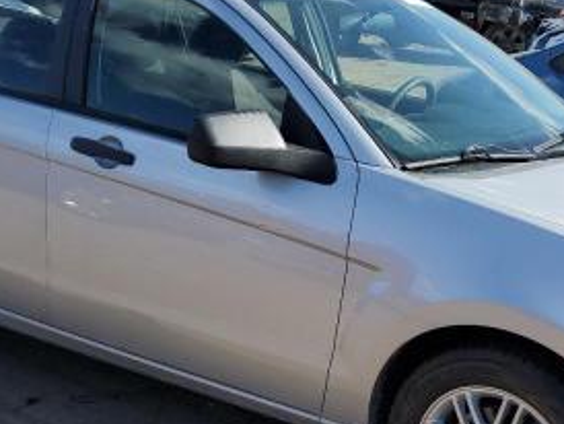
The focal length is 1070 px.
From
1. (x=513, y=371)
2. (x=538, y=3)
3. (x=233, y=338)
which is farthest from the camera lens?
(x=538, y=3)

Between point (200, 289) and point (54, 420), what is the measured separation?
3.38 ft

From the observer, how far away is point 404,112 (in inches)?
142

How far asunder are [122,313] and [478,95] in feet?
4.99

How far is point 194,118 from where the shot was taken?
3602 mm

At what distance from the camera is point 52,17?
4.10 metres

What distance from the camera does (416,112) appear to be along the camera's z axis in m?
3.65

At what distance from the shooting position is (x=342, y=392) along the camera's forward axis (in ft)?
10.9

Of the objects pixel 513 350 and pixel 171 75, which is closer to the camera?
pixel 513 350

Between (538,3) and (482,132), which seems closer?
(482,132)

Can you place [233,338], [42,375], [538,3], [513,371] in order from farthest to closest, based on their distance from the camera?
1. [538,3]
2. [42,375]
3. [233,338]
4. [513,371]

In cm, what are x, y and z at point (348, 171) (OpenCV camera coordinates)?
(21, -12, 327)

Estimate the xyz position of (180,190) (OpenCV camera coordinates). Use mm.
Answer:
(-332, -70, 3546)

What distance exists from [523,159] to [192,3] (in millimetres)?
1266

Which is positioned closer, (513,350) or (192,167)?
(513,350)

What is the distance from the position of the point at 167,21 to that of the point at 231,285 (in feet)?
3.27

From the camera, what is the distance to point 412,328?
3101 millimetres

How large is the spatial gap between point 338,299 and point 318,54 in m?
0.88

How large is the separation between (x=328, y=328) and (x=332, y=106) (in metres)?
0.70

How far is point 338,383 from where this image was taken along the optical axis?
3307 millimetres

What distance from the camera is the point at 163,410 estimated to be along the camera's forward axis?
4271 millimetres

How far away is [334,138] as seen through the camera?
3.33m

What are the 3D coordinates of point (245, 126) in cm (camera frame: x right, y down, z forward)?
(-11, -26, 325)
